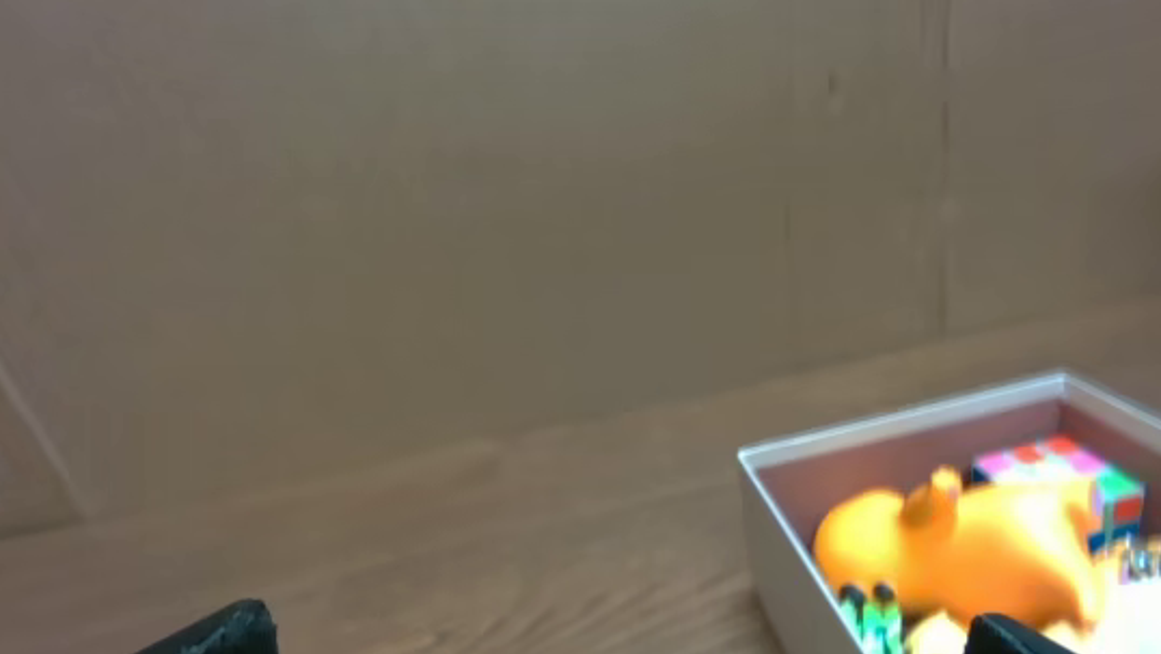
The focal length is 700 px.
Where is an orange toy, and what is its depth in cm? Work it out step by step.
Pixel: (974, 551)
Opposite edges: (817, 535), (1088, 557)
Span in pixels = √((1088 - 817)² + (557 - 535)²) = 272 px
Real span ≈ 12.2 cm
Distance from the camera = focal length · real span / span in pixels = 700 · 12.2 / 272 = 31.4 cm
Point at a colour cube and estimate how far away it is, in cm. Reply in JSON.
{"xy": [1049, 460], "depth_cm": 37.0}
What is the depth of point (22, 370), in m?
0.562
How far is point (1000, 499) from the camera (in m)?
0.304
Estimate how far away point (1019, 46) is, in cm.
56.2
